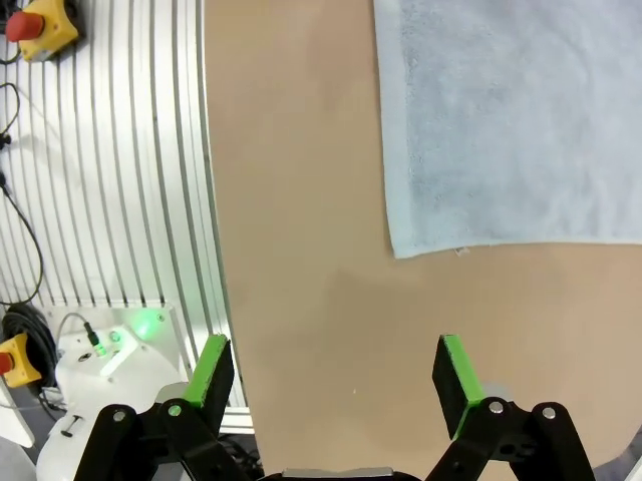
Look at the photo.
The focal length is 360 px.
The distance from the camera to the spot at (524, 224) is 0.268 meters.
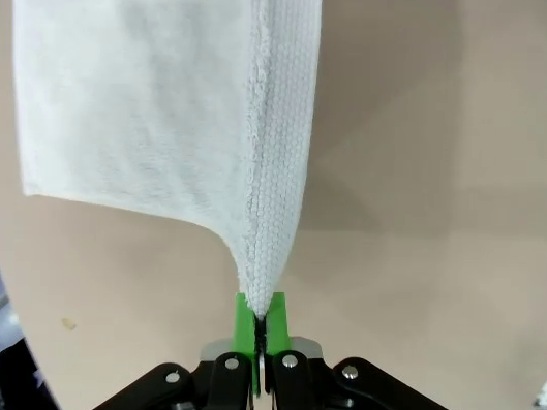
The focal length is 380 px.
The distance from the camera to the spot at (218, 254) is 0.276 meters.
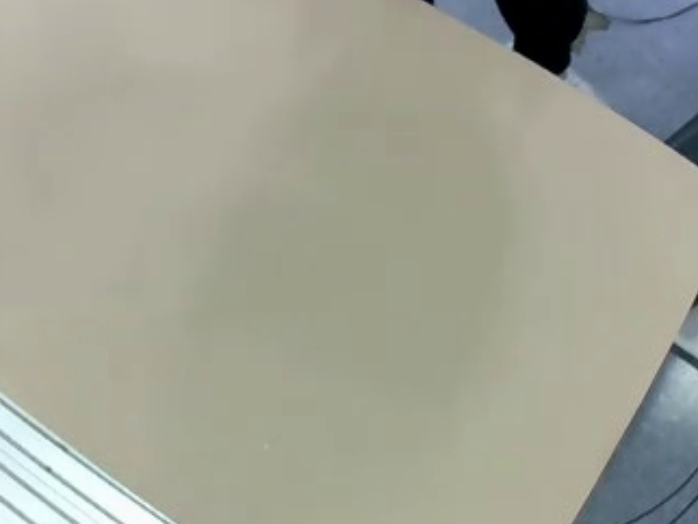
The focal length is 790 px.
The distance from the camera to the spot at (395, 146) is 0.792 meters.
